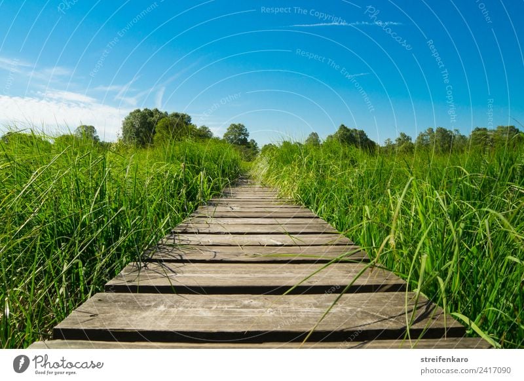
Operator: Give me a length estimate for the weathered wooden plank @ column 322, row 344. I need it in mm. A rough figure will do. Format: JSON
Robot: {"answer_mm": 980}
